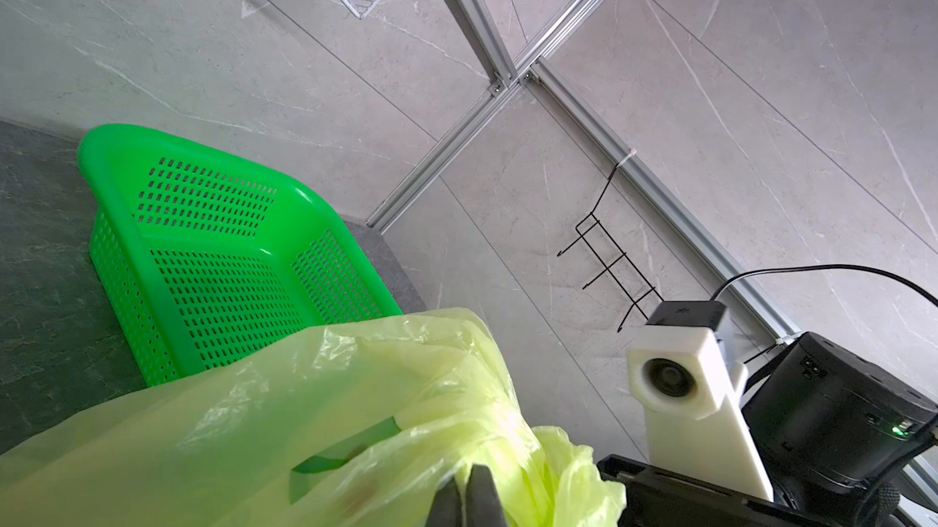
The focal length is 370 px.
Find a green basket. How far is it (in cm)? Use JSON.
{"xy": [228, 260], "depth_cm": 43.7}
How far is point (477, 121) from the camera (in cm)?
80.3
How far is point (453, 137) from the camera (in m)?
0.81
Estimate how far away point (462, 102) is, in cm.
76.5
